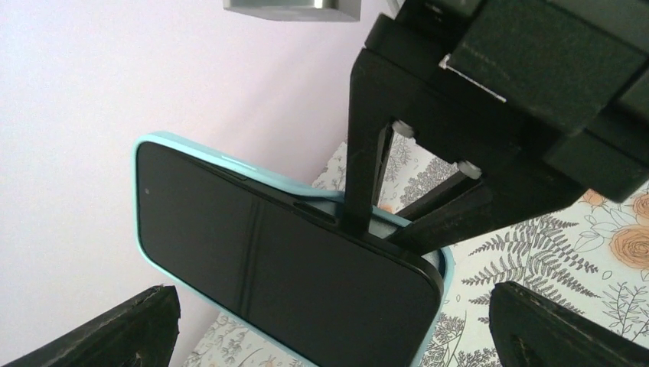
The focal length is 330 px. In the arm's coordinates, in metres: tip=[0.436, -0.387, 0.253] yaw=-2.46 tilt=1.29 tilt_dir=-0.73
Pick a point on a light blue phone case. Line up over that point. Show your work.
Light blue phone case: at (163, 138)
Where the gripper would land: (389, 352)
Error right in the image ≈ -0.058 m
Error up in the image ≈ 0.069 m
Image right, in the arm's axes = (cos(yaw), sin(yaw)) = (cos(-2.46), sin(-2.46)) = (-0.777, -0.630)
Image up, in the arm's axes = (-sin(yaw), cos(yaw)) = (0.630, -0.777)
Move = error right × image right + error up × image up = -0.058 × (-0.777, -0.630) + 0.069 × (0.630, -0.777) = (0.089, -0.017) m
Target = tip + move = (0.436, -0.387) + (0.089, -0.017) = (0.525, -0.404) m
Distance to move = √(0.089² + (-0.017)²) = 0.091 m
Lined up before the move (within 0.02 m)? 0.091 ≥ 0.02, so no
